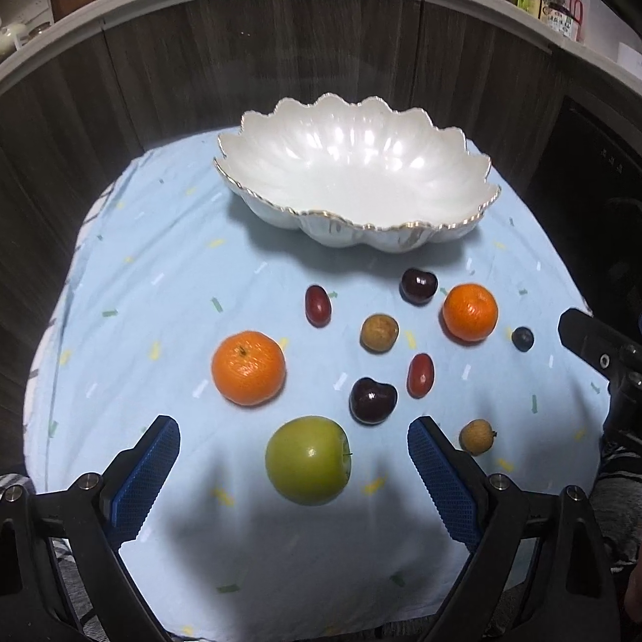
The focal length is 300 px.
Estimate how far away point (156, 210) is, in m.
0.302
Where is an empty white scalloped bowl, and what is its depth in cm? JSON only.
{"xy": [247, 197], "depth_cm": 20.9}
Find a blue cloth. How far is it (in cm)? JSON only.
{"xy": [179, 276], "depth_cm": 25.3}
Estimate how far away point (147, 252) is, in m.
0.268
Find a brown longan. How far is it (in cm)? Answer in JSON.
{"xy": [379, 333], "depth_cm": 19.8}
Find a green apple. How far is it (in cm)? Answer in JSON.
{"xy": [307, 459], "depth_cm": 14.1}
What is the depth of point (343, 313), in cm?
23.1
